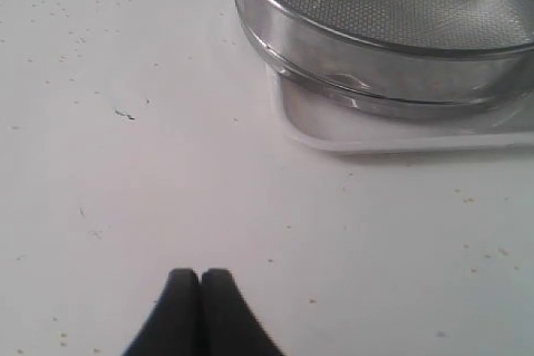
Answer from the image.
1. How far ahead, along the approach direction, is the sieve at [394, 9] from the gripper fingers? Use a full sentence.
The along-axis distance from the fingertips to the sieve at [394, 9] works out to 257mm.
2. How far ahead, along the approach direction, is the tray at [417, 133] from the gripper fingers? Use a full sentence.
The along-axis distance from the fingertips to the tray at [417, 133] works out to 185mm.
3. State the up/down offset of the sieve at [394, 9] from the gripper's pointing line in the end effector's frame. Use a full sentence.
To bring the jaws onto the sieve at [394, 9] vertically in the wrist view, the gripper should travel 40mm up.
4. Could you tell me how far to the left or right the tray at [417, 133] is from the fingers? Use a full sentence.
I need to move sideways to line up with the tray at [417, 133], and the move is 121mm to the right.
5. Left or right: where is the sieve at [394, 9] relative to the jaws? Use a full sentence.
The sieve at [394, 9] lies to the gripper's right.
